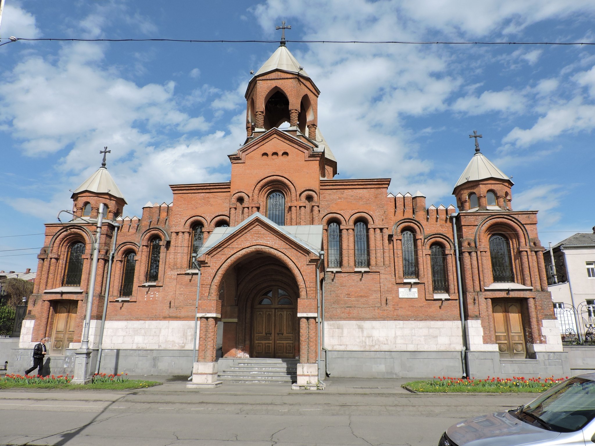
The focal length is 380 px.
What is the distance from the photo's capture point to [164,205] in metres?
21.0

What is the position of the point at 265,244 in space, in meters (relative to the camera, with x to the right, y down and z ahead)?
(-1.32, 0.90, 15.78)

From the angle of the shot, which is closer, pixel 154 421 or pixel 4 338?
pixel 154 421

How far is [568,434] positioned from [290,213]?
15.9 m

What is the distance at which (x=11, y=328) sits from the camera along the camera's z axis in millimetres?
27531

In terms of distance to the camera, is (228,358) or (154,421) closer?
(154,421)

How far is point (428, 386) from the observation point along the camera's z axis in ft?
45.5

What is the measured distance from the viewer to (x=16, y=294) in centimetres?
4288

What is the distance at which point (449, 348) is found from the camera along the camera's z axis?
57.2 ft

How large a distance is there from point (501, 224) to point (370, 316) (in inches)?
314

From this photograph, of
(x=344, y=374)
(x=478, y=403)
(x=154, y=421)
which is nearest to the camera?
(x=154, y=421)

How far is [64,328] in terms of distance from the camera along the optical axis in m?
20.1

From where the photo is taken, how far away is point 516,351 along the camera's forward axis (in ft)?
57.4

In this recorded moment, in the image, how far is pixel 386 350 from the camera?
17500 mm

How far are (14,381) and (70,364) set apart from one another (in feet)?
11.2

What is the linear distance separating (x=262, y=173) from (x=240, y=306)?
6907 millimetres

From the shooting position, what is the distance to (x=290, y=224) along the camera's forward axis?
19141 mm

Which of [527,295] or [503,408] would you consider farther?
[527,295]

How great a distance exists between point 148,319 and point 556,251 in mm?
32368

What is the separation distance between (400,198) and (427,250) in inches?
115

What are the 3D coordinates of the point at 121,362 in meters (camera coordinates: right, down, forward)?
(-8.64, 6.85, 18.84)

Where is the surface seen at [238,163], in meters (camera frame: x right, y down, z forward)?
(-3.14, -3.17, 20.55)

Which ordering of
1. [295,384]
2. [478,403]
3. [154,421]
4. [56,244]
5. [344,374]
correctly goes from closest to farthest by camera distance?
[154,421]
[478,403]
[295,384]
[344,374]
[56,244]
